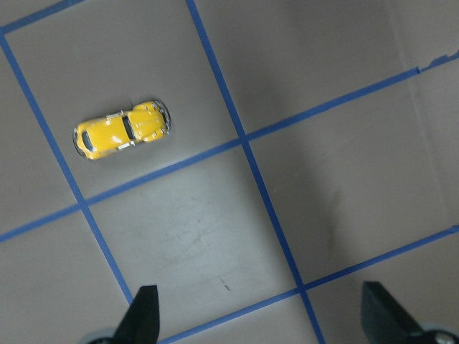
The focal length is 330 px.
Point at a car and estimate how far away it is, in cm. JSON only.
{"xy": [102, 136], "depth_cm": 40.9}
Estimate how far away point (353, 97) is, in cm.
45.1
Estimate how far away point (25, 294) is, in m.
0.48
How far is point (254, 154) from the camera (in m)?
0.46
